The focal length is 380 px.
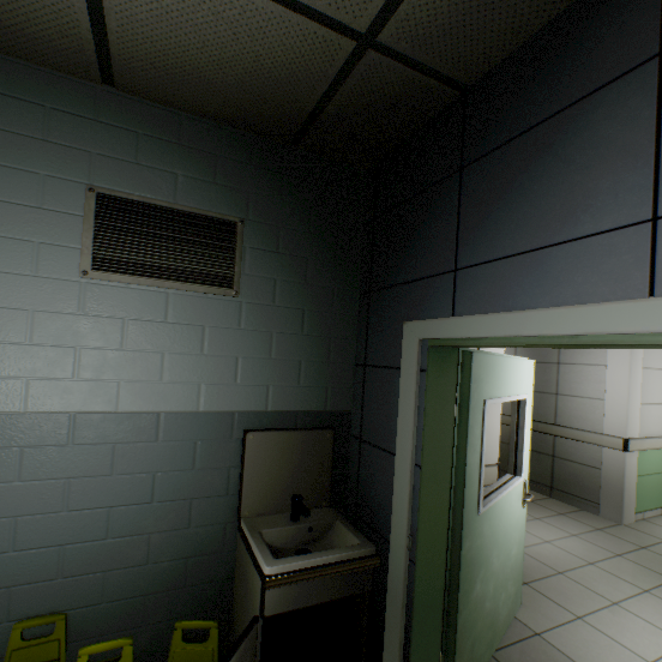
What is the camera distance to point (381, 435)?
2.26 metres

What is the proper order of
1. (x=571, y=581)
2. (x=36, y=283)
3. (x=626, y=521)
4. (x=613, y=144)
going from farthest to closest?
(x=626, y=521) > (x=571, y=581) > (x=36, y=283) > (x=613, y=144)

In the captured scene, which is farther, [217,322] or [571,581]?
[571,581]

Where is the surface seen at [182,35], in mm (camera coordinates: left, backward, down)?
(623, -1727, -1246)

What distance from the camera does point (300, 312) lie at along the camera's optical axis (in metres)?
2.50

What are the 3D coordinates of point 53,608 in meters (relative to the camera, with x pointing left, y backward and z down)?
(1.38, -1.91, 1.39)

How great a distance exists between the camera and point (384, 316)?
236 centimetres

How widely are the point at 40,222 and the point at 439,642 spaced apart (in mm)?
2937

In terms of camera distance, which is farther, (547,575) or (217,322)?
(547,575)

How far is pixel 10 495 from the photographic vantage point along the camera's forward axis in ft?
6.12

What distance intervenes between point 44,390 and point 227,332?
0.92m

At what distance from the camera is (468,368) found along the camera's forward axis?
2.06 m

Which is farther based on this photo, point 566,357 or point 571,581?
point 566,357

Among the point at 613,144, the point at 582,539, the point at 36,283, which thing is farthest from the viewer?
the point at 582,539

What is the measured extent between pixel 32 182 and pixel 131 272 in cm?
58

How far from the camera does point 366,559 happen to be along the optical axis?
1.90 meters

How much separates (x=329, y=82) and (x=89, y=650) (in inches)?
111

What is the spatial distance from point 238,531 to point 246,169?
2.18m

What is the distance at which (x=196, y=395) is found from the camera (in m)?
2.22

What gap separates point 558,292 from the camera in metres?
1.32

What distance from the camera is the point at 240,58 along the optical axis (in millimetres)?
1823

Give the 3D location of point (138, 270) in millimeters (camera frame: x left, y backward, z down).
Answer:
(1025, -2124, -315)

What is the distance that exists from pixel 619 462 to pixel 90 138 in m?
6.45
